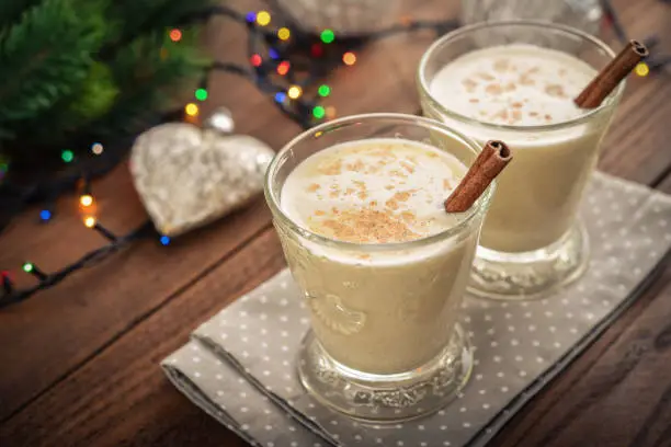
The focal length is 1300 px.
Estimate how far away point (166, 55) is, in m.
0.646
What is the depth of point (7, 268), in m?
0.585
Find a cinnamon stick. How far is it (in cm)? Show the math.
Position in the image: (611, 76)
Endpoints: (580, 107), (643, 44)
Size in pixels = sqrt((643 - 580)**2 + (107 - 44)**2) = 89 px
Actual size ~ 3.6 cm
Depth = focal length * actual size / size in pixels = 1300 * 3.6 / 89 = 52.6 cm
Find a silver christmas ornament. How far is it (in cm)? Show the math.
Position in the image: (195, 174)
Endpoints: (134, 181), (268, 164)
Size in pixels = sqrt((268 - 134)**2 + (181 - 164)**2) = 135 px
Actual size ~ 6.3 cm
Depth = focal length * actual size / size in pixels = 1300 * 6.3 / 135 = 60.7 cm
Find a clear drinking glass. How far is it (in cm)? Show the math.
Position in the image: (379, 289)
Endpoints: (364, 116), (393, 421)
Size in pixels = sqrt((393 - 364)**2 + (421 - 116)**2) = 306 px
Actual size ~ 11.9 cm
Depth = focal length * actual size / size in pixels = 1300 * 11.9 / 306 = 50.6 cm
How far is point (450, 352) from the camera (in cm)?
53.5
